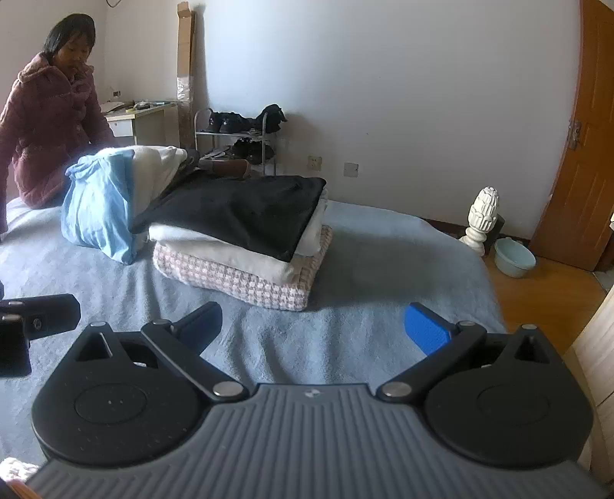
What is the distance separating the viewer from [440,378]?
0.06 meters

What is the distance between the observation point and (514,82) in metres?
1.08

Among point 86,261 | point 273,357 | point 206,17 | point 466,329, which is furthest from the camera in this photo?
point 206,17

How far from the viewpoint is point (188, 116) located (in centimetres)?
145.6

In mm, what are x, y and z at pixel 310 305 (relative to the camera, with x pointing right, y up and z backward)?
(-4, -77, -375)

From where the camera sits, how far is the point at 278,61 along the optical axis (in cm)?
128.9

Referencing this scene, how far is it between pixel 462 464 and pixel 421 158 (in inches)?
62.25

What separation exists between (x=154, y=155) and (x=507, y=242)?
162.0 centimetres

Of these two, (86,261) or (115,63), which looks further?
(115,63)

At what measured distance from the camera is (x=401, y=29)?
43.15 inches

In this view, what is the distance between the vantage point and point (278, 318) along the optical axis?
35.6cm

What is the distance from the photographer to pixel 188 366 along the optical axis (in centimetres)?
6.5

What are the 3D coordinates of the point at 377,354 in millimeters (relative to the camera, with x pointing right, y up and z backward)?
(75, -126, -311)

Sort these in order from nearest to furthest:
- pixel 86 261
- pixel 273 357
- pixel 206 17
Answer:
pixel 273 357
pixel 86 261
pixel 206 17

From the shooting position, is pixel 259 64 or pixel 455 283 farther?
pixel 259 64

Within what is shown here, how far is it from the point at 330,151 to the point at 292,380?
1387 mm

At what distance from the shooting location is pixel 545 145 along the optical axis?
119.3cm

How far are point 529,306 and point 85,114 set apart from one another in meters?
2.03

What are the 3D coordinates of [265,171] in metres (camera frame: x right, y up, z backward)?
(-0.264, 0.422, -1.537)

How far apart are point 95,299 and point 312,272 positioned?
1.131 feet

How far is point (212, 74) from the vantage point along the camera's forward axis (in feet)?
4.49

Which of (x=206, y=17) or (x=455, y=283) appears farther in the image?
(x=206, y=17)

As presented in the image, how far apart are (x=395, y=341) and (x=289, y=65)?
1.46 metres
